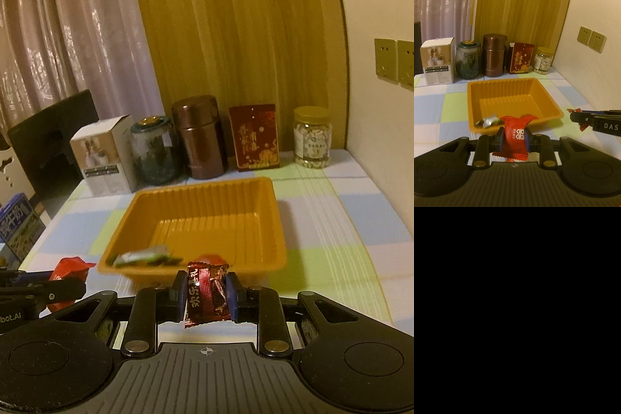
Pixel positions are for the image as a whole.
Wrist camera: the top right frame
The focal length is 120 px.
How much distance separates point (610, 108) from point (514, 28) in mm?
594

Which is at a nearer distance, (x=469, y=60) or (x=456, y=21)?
(x=469, y=60)

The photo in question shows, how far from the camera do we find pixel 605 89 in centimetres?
42.7

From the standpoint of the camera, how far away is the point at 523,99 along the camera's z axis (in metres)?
0.464

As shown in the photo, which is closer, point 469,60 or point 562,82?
point 469,60

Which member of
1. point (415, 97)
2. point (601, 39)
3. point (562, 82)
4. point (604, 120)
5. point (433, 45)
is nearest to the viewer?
point (604, 120)

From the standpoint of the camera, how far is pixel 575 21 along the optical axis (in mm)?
483

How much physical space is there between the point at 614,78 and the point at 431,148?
27.51 inches

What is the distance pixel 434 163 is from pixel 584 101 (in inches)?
24.23

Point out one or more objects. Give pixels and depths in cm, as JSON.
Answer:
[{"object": "tray", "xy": [550, 102], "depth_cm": 39.1}, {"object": "silver-wrapped snack", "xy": [489, 122], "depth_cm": 28.4}, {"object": "bright red candy packet", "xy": [515, 135], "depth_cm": 13.8}]

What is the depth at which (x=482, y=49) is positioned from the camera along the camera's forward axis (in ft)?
1.578

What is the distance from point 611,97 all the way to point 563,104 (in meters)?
0.230

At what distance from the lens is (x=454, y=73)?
472 millimetres

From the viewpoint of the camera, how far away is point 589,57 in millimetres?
480

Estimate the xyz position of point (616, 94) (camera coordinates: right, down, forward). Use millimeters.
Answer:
(423, -37, 374)

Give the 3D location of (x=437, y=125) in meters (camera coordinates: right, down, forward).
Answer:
(-0.246, 0.068, 0.303)

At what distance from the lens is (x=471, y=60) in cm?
44.0

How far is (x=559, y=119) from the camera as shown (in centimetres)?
41.8
